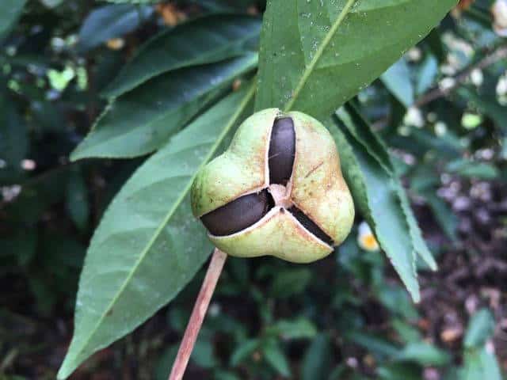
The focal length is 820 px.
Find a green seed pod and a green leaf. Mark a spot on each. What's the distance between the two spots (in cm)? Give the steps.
Green seed pod: at (275, 191), depth ~ 15.5 cm
Green leaf: at (379, 206), depth ~ 20.3 cm
Gap across the image ~ 2.7 cm
Depth gap = 20.3 - 15.5 = 4.8 cm
Total distance = sqrt(gap across the image**2 + depth gap**2) = sqrt(2.7**2 + 4.8**2) = 5.5 cm
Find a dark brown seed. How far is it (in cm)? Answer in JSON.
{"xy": [238, 214], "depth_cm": 15.4}
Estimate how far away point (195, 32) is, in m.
0.25
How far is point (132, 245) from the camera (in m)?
0.20
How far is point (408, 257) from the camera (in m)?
0.19
